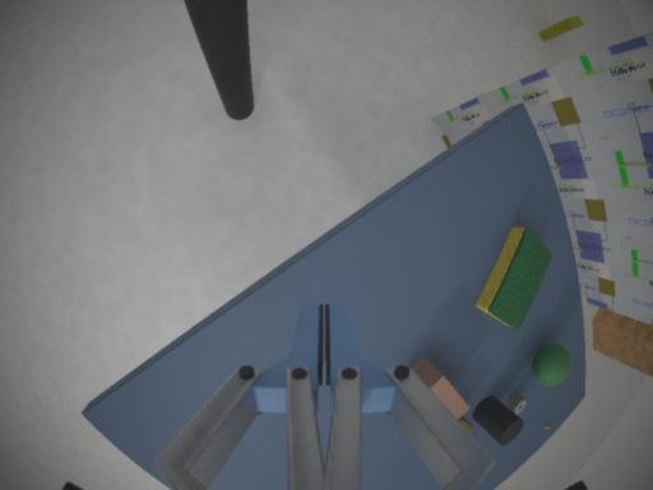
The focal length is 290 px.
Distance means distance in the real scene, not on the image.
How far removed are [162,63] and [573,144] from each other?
1.184 metres

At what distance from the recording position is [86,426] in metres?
0.795

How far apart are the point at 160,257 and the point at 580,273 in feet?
4.273

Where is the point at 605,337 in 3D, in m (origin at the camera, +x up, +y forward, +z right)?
(-0.628, 1.274, 1.891)

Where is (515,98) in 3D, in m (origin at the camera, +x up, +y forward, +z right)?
(0.364, 0.560, 0.472)

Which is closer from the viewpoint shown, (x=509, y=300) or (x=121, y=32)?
(x=509, y=300)

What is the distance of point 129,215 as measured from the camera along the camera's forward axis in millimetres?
767

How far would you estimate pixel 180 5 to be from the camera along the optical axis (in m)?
0.690

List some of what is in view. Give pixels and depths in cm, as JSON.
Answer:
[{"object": "ball", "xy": [551, 364], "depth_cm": 30.8}, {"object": "sponge", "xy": [515, 278], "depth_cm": 28.8}, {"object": "block", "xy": [441, 387], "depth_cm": 26.6}, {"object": "gear", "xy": [515, 403], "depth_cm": 34.2}, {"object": "cylinder", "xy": [498, 420], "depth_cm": 29.9}]

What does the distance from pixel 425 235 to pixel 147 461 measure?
1.449 ft

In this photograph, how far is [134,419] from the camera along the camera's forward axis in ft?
0.809

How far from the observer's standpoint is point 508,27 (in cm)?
95.4

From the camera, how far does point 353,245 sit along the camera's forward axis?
0.272 meters

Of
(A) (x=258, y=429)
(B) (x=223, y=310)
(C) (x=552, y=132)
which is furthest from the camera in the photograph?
(C) (x=552, y=132)

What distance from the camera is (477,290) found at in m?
0.311

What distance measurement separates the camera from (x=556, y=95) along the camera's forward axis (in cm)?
44.5

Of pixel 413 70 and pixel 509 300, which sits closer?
pixel 509 300

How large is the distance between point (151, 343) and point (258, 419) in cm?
77.1
